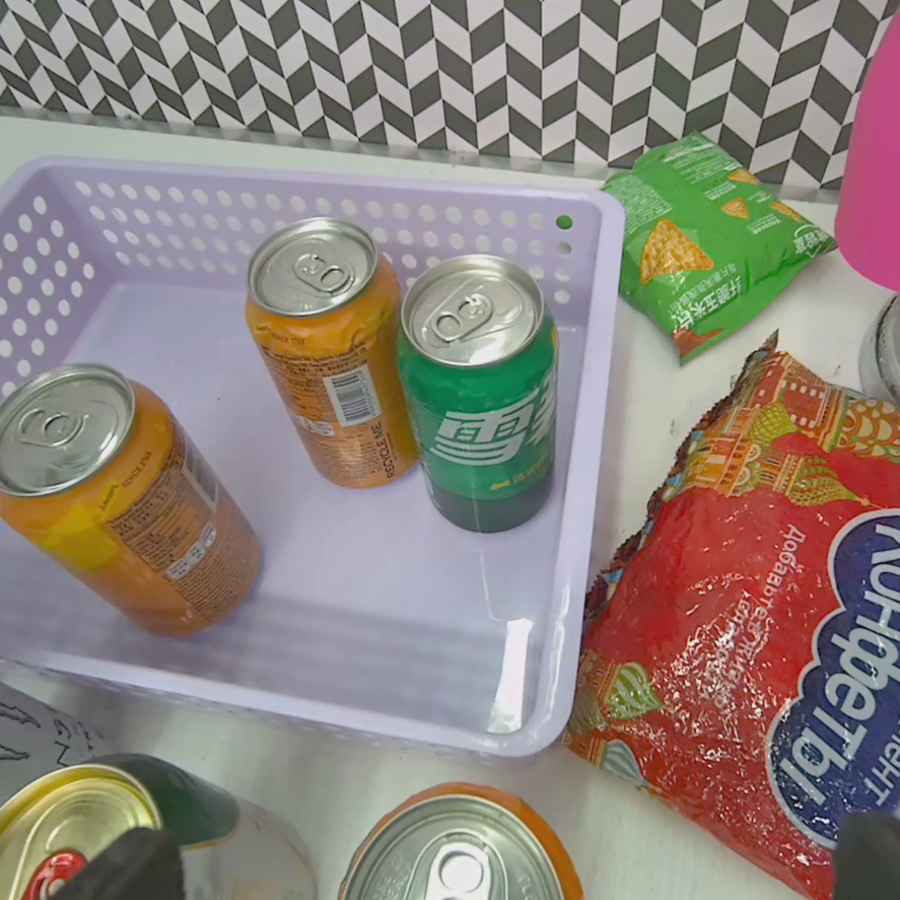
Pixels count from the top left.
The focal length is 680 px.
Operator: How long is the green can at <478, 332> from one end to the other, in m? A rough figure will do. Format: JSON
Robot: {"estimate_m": 0.12}
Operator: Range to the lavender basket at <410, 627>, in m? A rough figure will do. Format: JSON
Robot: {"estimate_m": 0.31}
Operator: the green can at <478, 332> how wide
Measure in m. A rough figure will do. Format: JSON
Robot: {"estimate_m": 0.06}
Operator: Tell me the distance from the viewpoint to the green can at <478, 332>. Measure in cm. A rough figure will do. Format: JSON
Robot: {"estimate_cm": 25}
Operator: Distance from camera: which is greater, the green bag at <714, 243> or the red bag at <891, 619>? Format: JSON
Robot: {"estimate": "green bag"}
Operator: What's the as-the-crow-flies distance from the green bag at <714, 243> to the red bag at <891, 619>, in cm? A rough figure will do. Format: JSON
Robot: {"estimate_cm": 22}
